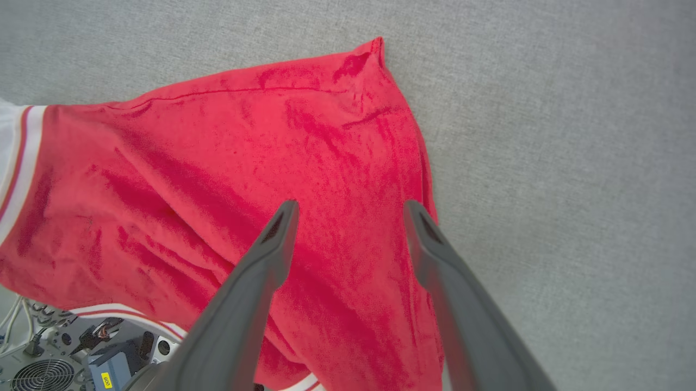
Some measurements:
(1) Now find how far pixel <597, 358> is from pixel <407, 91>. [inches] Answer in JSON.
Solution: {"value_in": 10.0}
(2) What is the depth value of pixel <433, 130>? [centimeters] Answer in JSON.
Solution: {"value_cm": 19.3}
